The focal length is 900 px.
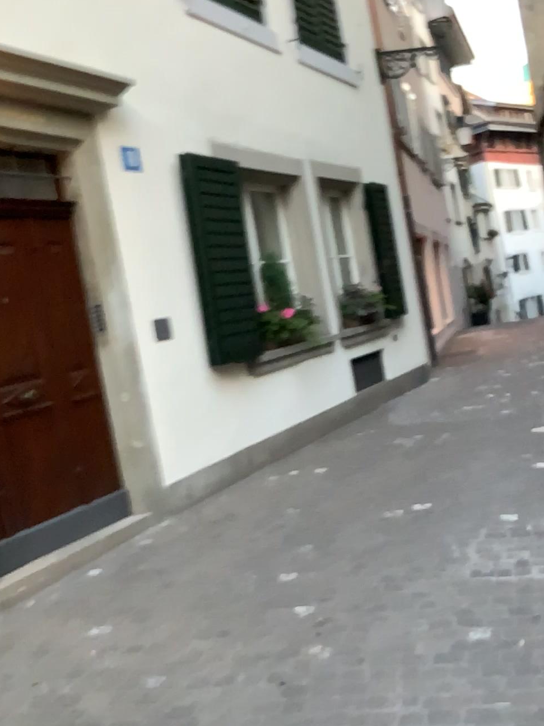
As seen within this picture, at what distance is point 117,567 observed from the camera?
464 centimetres

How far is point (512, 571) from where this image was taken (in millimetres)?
3862

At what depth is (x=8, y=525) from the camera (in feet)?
15.7

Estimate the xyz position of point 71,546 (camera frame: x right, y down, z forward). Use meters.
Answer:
(-1.11, 1.02, 5.02)

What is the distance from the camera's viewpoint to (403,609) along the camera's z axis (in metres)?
3.62

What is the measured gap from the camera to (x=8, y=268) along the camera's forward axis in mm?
4936

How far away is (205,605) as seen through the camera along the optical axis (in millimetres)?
3968

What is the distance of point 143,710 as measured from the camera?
3043 mm

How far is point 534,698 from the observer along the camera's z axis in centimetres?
274

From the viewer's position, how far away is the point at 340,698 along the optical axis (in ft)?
9.61
